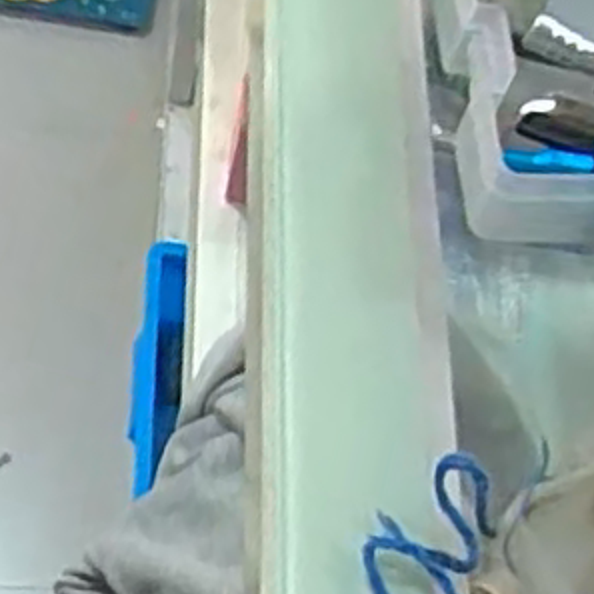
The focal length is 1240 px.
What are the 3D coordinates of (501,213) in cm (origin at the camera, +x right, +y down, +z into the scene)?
(6.7, -2.8, 42.4)

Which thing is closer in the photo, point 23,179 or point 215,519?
point 215,519

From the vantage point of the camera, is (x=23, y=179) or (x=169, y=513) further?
(x=23, y=179)

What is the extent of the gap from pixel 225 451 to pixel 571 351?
0.240 meters

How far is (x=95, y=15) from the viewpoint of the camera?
1.607 metres

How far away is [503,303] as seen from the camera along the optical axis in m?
0.785

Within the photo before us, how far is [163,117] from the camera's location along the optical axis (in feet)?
5.076

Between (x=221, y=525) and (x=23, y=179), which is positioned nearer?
(x=221, y=525)

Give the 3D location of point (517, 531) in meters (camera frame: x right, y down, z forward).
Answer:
(0.063, 0.068, 0.370)

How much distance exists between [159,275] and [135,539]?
0.600 m

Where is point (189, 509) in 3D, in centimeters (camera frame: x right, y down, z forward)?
(-5.6, 11.0, 63.9)

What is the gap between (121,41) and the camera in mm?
1586

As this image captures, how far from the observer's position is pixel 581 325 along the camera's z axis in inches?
30.36

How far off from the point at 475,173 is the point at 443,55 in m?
0.061

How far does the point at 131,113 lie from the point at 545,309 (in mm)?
963

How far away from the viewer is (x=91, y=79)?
5.351ft

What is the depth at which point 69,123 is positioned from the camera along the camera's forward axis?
5.500ft

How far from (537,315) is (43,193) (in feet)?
3.580

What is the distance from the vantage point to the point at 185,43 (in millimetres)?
1508

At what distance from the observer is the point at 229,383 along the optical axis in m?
0.631

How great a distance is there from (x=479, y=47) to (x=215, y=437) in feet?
0.904
